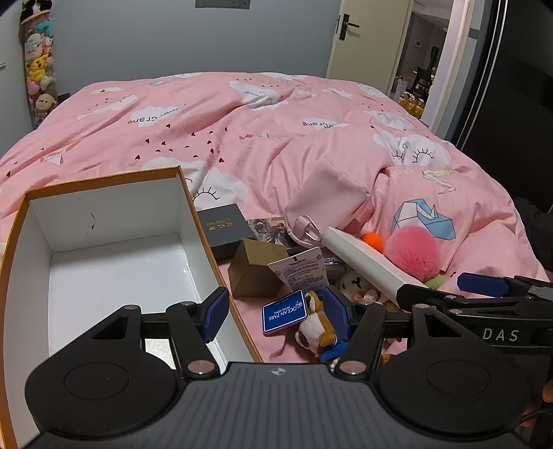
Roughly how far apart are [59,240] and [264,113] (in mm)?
678

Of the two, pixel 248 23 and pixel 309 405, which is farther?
pixel 248 23

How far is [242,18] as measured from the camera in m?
1.50

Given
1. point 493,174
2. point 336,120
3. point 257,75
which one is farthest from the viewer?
point 493,174

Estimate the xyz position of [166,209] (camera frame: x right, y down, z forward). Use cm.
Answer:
(-15.4, -2.9, 33.5)

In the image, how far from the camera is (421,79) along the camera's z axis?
11.395 feet

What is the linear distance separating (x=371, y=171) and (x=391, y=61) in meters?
2.45

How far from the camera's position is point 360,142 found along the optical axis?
0.49 m

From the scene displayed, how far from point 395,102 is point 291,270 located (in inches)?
53.55

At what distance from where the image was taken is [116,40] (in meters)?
1.25

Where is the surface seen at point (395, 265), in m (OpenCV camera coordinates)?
(0.144, 0.042, 0.290)

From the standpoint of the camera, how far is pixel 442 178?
361mm

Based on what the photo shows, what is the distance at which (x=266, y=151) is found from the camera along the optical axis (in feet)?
1.67

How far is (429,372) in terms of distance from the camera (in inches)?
1.98

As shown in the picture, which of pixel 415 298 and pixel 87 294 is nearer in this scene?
pixel 415 298

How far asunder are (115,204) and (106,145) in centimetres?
29.2

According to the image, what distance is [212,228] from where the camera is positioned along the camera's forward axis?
342 millimetres

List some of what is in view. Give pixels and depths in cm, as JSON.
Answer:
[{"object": "door", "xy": [363, 38], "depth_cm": 175.3}, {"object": "black box", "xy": [223, 230], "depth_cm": 34.3}, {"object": "blue card", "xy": [285, 311], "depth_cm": 29.1}, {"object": "gold box", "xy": [256, 273], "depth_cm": 29.2}]
